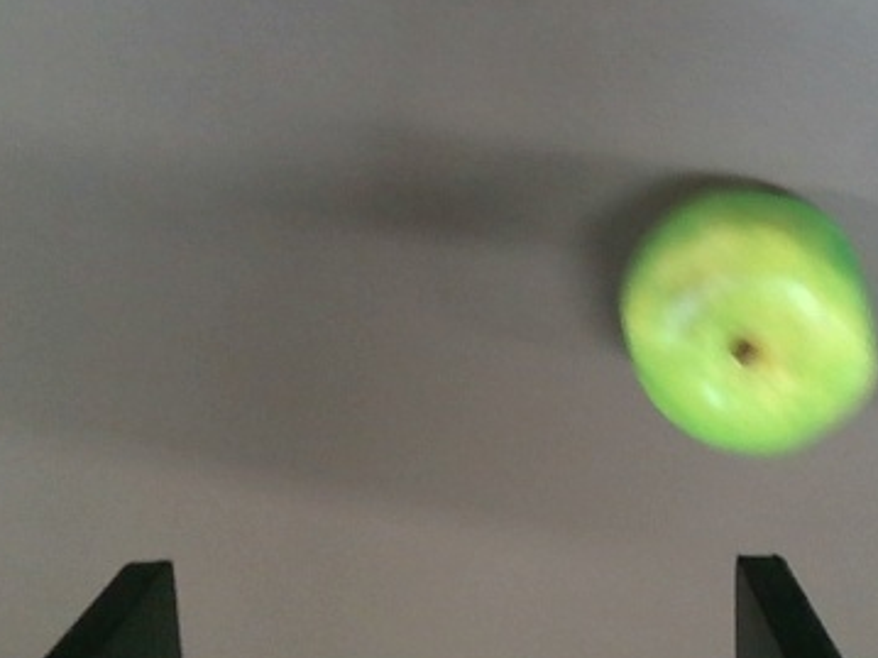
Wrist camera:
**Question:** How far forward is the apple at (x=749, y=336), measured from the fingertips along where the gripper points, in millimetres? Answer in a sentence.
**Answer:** The forward offset of the apple at (x=749, y=336) from the gripper's fingertips along the approach axis is 118 millimetres.

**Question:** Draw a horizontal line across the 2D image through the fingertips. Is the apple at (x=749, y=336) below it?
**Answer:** No.

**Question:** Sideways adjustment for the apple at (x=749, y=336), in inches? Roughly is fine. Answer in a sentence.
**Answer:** I need to move sideways to line up with the apple at (x=749, y=336), and the move is 3 inches to the right.

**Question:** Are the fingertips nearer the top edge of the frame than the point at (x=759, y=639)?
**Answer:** Yes.

